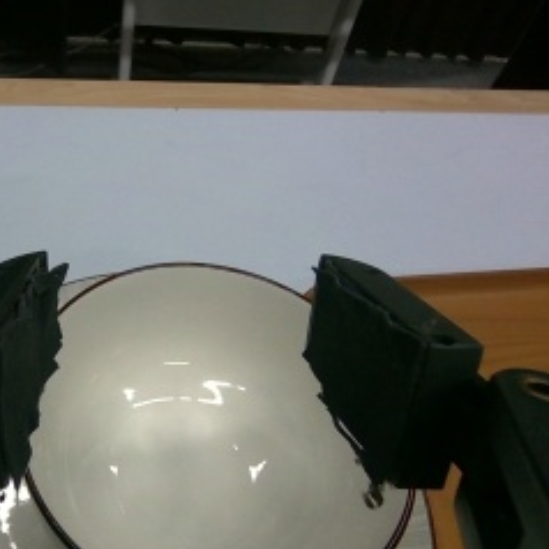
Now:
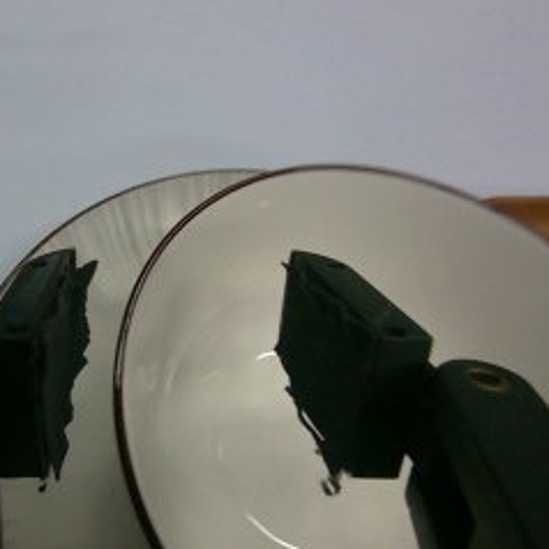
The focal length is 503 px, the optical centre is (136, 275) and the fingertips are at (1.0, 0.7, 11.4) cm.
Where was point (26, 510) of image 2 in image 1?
out of view
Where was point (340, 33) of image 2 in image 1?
[232, 164]
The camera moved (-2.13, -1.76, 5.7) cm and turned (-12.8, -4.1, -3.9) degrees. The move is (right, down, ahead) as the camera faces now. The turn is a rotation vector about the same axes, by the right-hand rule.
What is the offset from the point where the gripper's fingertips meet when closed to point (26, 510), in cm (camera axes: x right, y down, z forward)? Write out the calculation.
In image 1: out of view, so can't triangulate
Depth by eye ~ 13.9 cm
Right of the camera = (x - centre x) * depth / focal length = (26 - 136) * 13.9 / 503 = -3.0 cm
Down from the camera = (y - centre y) * depth / focal length = (510 - 275) * 13.9 / 503 = 6.5 cm
From the fingertips = (right, down, depth) - fingertips = (-3.0, 6.5, 13.9) - (1.0, 0.7, 11.4) = (-4.0, 5.8, 2.5) cm
Between the fingers? no
